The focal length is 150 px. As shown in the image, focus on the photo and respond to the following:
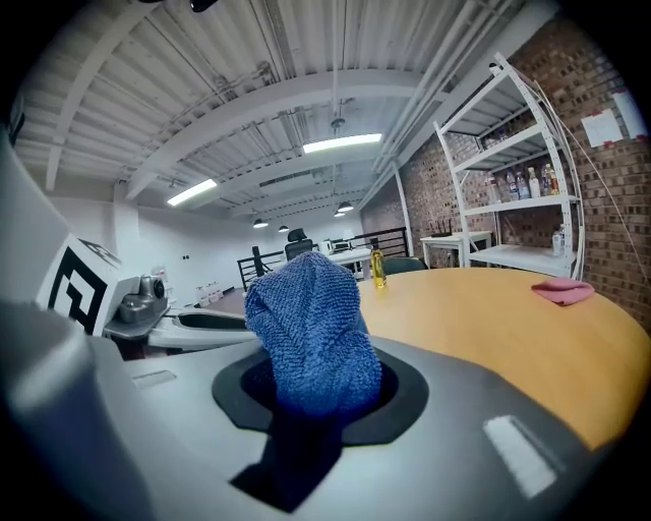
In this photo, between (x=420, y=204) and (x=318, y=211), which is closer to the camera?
(x=420, y=204)

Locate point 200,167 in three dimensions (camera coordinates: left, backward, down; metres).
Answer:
(2.487, -2.318, -1.792)

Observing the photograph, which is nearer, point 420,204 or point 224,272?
point 420,204

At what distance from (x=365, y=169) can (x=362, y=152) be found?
3.608 feet

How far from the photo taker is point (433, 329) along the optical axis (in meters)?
0.280

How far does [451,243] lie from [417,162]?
76.57 inches

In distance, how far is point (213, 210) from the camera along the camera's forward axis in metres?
4.197

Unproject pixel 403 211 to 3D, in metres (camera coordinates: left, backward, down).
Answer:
(-2.002, -3.569, -1.154)

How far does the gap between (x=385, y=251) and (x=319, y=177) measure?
111.50 inches

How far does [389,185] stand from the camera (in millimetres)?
3961

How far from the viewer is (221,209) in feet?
14.952

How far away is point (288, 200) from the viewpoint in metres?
4.801

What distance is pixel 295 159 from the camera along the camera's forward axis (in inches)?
119.02

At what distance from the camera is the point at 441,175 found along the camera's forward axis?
190.6cm

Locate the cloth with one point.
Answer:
(310, 336)

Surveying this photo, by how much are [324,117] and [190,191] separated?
8.723 feet

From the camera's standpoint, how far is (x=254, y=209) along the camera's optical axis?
463.1cm
